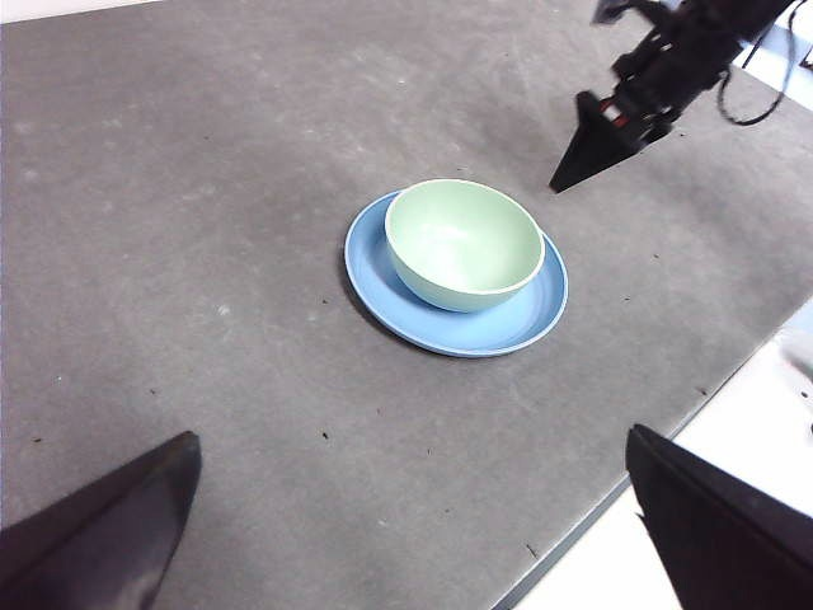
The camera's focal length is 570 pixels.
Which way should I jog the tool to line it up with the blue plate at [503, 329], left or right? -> right
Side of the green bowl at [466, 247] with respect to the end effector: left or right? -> right
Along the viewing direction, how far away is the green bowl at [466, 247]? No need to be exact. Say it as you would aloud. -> five hundred fifty-two millimetres
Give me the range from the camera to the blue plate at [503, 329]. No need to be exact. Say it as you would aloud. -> four hundred eighty-five millimetres
